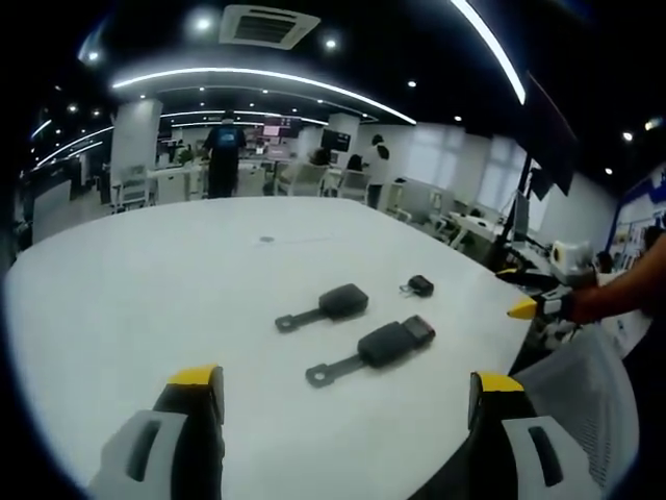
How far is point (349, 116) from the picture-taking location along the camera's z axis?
5.430 meters

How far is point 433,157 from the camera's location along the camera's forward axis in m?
4.308

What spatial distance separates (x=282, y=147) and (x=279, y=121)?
474 millimetres

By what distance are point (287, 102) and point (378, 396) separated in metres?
7.152

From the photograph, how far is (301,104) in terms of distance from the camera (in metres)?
5.208

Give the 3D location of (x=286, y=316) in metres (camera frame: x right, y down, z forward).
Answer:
(-0.085, 0.071, 0.319)

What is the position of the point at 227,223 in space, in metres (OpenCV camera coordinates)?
(-0.383, -0.151, 0.646)

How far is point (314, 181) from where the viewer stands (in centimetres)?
267.9

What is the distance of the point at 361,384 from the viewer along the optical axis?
9.45 inches

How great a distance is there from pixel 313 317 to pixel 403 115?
5.957m

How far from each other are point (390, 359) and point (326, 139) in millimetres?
4150

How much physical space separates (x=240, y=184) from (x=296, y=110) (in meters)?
4.514

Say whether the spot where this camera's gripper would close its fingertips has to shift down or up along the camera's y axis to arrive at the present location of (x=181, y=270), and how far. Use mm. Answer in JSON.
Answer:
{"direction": "up", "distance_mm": 56}

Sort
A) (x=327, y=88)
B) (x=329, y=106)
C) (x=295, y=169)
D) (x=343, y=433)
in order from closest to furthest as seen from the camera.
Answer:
(x=343, y=433) < (x=295, y=169) < (x=327, y=88) < (x=329, y=106)

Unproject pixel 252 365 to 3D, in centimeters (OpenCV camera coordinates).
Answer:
(-11.0, 11.6, 23.2)

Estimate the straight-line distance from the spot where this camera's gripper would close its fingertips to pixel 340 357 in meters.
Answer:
0.169

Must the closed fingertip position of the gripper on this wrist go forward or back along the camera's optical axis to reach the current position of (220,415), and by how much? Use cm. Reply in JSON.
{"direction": "back", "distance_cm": 4.4}

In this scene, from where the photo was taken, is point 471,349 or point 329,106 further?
point 329,106

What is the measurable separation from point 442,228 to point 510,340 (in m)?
2.410

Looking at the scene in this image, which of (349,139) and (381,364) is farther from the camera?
(349,139)

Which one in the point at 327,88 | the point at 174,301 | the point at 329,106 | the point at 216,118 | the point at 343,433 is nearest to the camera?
the point at 343,433

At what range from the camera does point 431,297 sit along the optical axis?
0.456 meters

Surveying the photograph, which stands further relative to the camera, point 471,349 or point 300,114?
point 300,114

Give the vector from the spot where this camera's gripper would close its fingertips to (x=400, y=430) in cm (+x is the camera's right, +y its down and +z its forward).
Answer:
(5.8, 11.6, 7.1)

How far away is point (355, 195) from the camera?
3315 millimetres

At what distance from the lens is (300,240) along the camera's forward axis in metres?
0.617

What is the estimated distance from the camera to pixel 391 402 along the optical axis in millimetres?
221
